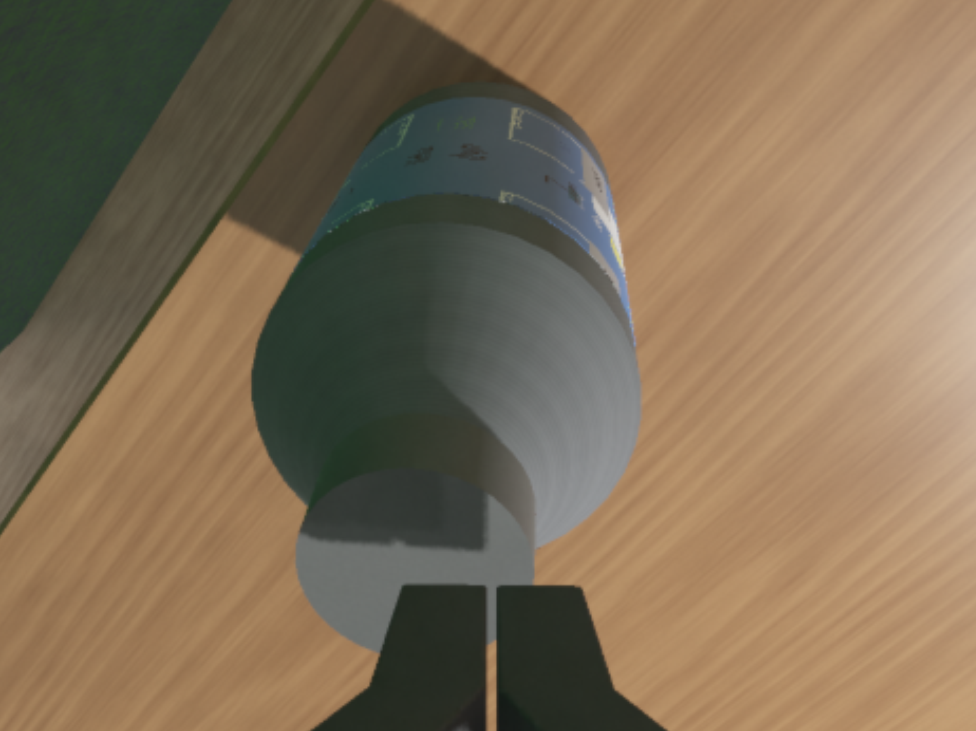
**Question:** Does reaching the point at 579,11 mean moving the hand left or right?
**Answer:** Right.

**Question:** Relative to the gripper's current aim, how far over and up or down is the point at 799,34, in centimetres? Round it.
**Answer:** Right: 6 cm, then up: 4 cm.

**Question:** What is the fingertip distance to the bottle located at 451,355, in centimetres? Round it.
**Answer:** 4 cm.

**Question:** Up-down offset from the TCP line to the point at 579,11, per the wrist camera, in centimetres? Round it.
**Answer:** Up: 5 cm.

